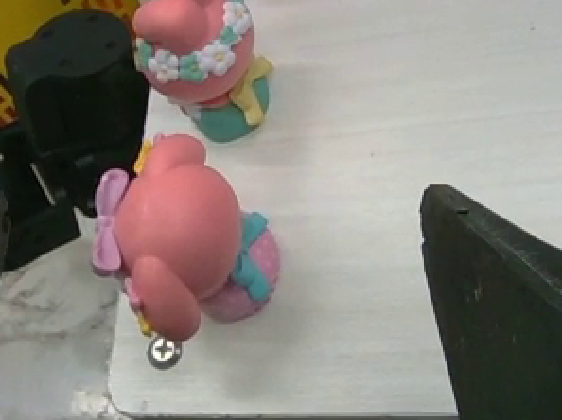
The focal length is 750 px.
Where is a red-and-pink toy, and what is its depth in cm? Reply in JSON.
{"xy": [186, 250], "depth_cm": 20.1}
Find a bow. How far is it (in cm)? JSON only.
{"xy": [106, 254], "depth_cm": 20.6}
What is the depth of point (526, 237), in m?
0.111
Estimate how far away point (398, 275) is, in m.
0.232
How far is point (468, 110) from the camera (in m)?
0.257
